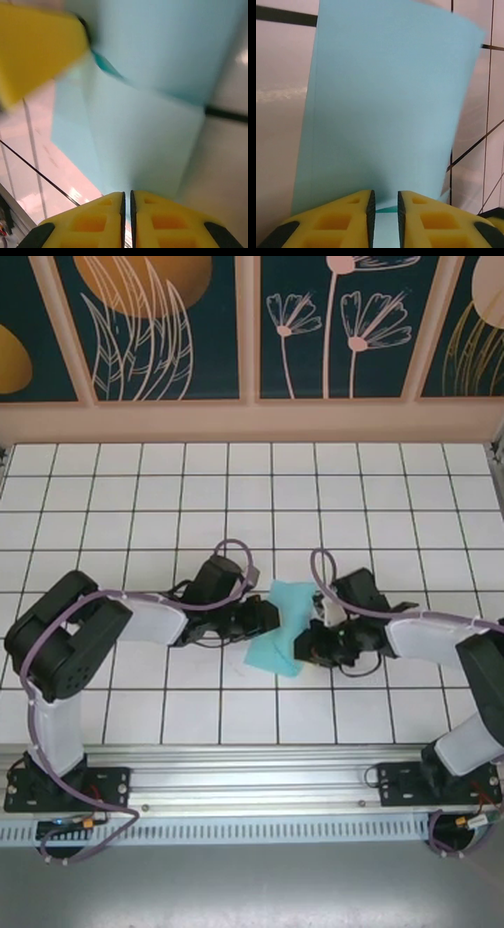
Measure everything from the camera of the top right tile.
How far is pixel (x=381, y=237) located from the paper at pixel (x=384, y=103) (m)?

0.074

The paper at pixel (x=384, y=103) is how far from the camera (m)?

0.102

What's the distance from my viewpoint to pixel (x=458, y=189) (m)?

0.192

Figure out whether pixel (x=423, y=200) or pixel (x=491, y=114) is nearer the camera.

pixel (x=423, y=200)

